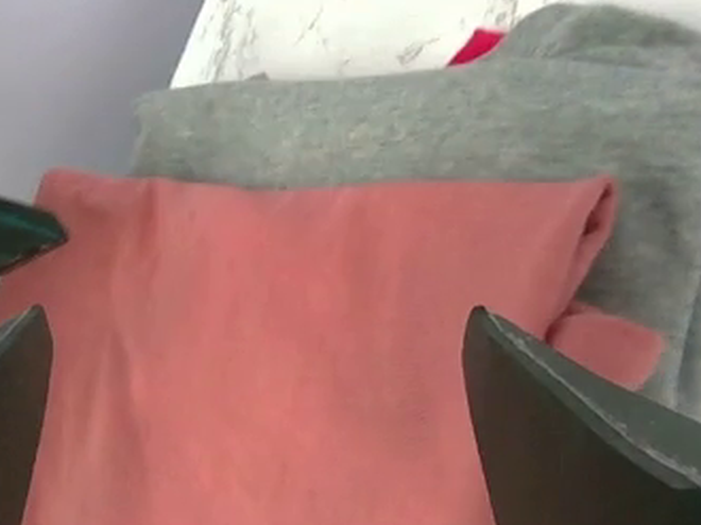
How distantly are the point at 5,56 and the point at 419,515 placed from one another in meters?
0.376

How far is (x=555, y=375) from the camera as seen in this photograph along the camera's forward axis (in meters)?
0.115

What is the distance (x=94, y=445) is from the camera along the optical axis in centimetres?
28.6

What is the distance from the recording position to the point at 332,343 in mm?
239

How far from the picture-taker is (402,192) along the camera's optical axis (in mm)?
244

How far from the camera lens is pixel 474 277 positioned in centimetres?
21.4

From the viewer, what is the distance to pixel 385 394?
22.1 cm

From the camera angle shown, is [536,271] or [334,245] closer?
[536,271]

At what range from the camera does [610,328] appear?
0.191 m

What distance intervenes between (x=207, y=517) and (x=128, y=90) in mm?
335

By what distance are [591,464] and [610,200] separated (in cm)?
12.4

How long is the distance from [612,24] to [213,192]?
0.471 ft

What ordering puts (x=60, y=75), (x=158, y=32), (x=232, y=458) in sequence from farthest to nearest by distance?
(x=158, y=32)
(x=60, y=75)
(x=232, y=458)

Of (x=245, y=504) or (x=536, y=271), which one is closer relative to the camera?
(x=536, y=271)

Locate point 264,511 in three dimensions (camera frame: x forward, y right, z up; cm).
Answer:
(23.4, -2.4, -6.9)

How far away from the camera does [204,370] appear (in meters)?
0.268

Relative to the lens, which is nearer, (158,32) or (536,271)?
(536,271)

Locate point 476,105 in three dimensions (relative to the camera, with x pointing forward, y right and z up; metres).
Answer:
(0.245, 0.036, 0.046)

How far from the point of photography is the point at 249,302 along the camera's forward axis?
0.873 feet

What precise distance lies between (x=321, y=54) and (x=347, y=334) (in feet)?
0.612

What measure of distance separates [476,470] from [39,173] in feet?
1.241

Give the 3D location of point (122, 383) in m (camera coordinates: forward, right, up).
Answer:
(0.291, -0.081, -0.043)

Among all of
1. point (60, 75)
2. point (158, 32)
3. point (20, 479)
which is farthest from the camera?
point (158, 32)
